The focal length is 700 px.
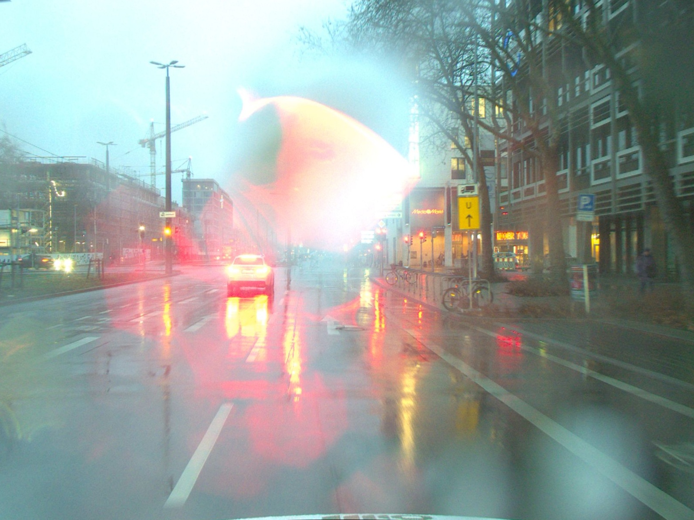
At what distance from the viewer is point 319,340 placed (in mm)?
51157

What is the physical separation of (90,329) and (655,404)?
1092 centimetres

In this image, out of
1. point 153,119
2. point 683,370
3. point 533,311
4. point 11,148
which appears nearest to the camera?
point 683,370

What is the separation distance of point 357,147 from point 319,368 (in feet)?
51.2

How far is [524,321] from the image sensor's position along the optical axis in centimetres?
1782

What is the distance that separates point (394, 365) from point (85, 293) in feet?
94.5

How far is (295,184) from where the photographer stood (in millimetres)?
50909

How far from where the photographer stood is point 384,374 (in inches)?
2016

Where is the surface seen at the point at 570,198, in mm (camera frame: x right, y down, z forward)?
(5664, -1490, 17797)

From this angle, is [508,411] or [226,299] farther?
[226,299]

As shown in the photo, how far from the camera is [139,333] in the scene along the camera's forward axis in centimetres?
4952

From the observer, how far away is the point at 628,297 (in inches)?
755

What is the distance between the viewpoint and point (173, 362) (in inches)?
1972

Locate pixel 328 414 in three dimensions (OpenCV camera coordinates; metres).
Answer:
(-1.37, 10.64, 50.48)

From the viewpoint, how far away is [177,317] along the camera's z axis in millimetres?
50355

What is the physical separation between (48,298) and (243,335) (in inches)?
325

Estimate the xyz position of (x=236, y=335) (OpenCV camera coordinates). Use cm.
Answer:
(-456, 295, 2883)

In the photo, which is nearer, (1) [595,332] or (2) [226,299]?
(1) [595,332]

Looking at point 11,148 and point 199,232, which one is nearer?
point 11,148

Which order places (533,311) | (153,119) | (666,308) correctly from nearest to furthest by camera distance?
1. (666,308)
2. (533,311)
3. (153,119)

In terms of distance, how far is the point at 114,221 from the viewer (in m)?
49.1

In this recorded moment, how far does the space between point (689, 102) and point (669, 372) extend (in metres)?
20.2

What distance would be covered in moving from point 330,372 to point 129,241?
55.6 ft
